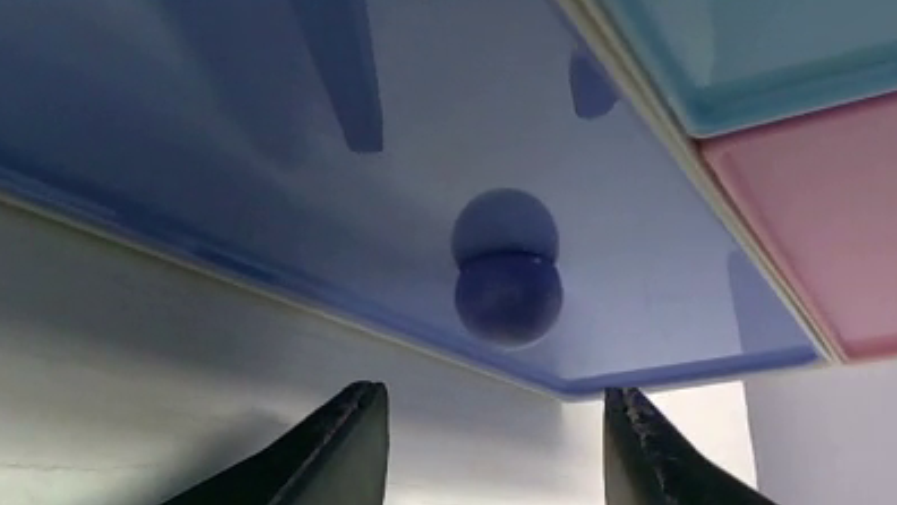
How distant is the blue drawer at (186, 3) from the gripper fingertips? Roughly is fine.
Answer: ~0.09 meters
